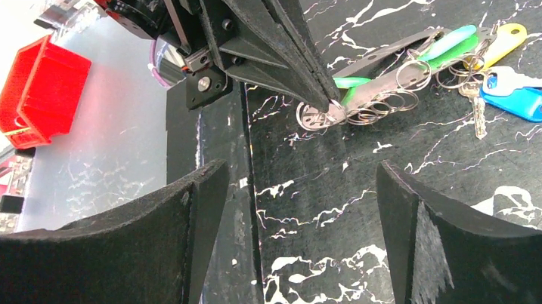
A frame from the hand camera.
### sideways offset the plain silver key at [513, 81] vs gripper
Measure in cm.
right: 14.6 centimetres

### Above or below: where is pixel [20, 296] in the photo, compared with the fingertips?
below

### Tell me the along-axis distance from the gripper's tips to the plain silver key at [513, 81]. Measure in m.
about 0.087 metres

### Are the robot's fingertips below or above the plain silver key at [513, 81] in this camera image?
below

